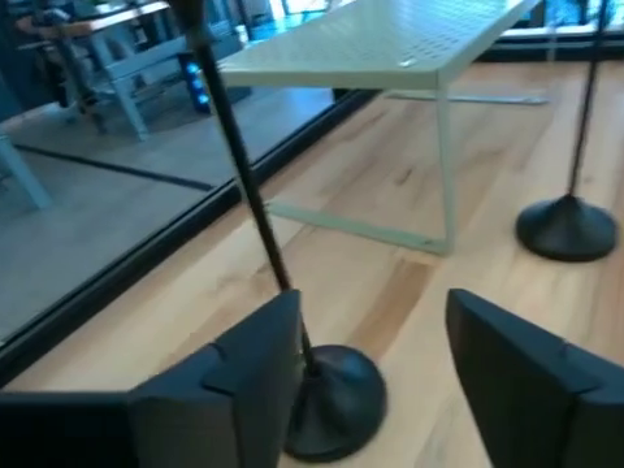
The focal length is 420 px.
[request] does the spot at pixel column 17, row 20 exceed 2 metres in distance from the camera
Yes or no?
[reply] yes
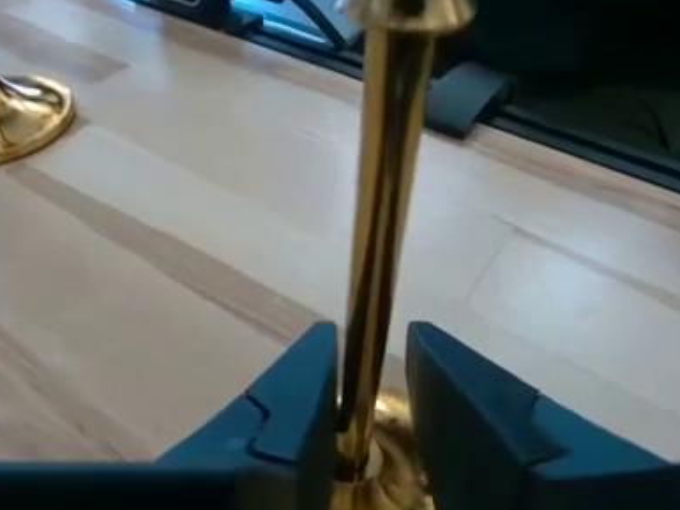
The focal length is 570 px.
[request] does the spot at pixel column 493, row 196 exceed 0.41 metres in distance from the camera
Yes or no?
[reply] no
